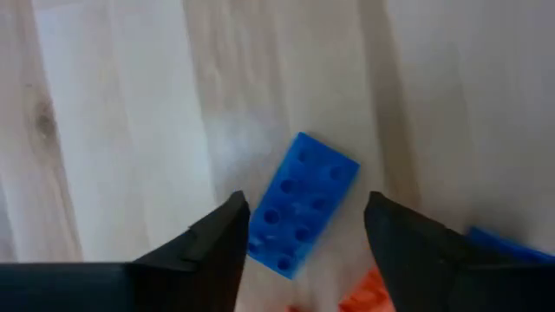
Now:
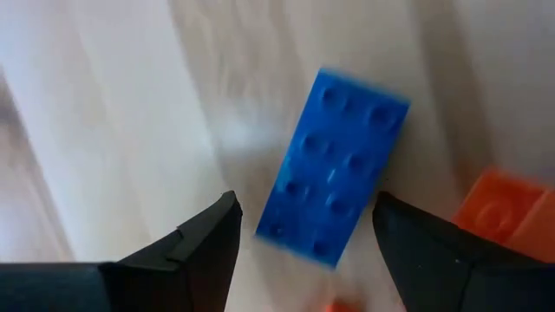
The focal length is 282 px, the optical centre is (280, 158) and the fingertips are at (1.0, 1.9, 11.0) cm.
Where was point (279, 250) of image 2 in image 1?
[254, 261]
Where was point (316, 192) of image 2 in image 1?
[286, 222]
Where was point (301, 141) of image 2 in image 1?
[280, 183]
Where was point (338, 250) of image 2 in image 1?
[298, 265]
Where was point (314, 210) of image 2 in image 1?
[283, 234]
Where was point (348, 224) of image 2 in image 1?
[307, 248]
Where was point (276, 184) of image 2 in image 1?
[257, 210]
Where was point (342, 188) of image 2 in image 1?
[306, 220]
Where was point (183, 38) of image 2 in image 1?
[200, 86]
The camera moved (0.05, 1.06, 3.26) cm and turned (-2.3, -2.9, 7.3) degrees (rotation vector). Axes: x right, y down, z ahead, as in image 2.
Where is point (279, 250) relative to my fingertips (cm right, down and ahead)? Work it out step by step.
In image 1: (254, 261)
Lens distortion: small
Without the rotation = (254, 261) rotated by (2.3, 2.9, -7.3) degrees = (281, 250)
Shift in x = 281 - 279 = 2 px, too small to triangulate
Estimated depth: about 11.9 cm
Right of the camera = (x - centre x) * depth / focal length = (279 - 280) * 11.9 / 282 = 0.0 cm
Down from the camera = (y - centre y) * depth / focal length = (250 - 158) * 11.9 / 282 = 3.9 cm
From the fingertips = (right, down, depth) - fingertips = (0.0, 3.9, 11.9) - (1.0, 1.9, 11.0) = (-1.0, 2.0, 0.9) cm
Between the fingers? no
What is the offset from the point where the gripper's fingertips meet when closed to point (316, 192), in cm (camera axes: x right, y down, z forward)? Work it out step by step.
In image 1: (286, 222)
Lens distortion: small
Without the rotation = (286, 222) rotated by (2.3, 2.9, -7.3) degrees = (307, 208)
Shift in y = 208 - 192 = 16 px
Pixels from centre = 208 - 158 = 50 px
Depth = (focal length * move down - pixels from centre * move ahead) / shift = (282 * 1.06 - 50 * 3.26) / 16 = (298.92 - 163) / 16 = 135.92 / 16 = 8.5 cm
Right of the camera = (x - centre x) * depth / focal length = (316 - 280) * 8.5 / 282 = 1.1 cm
Down from the camera = (y - centre y) * depth / focal length = (192 - 158) * 8.5 / 282 = 1.0 cm
From the fingertips = (right, down, depth) - fingertips = (1.1, 1.0, 8.5) - (1.0, 1.9, 11.0) = (0.1, -0.9, -2.5) cm
Between the fingers? maybe
